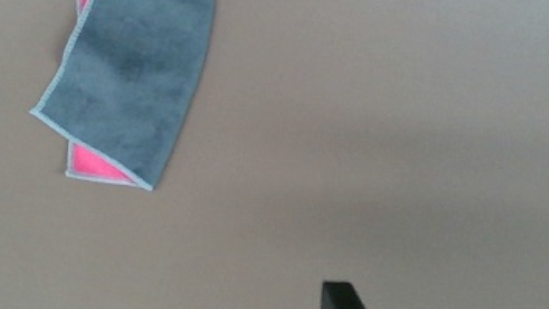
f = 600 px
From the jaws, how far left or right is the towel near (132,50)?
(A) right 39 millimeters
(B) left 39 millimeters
B
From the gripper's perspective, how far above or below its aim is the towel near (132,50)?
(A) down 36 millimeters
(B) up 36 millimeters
B
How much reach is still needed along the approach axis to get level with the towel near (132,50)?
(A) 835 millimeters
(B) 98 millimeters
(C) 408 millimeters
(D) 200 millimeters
C
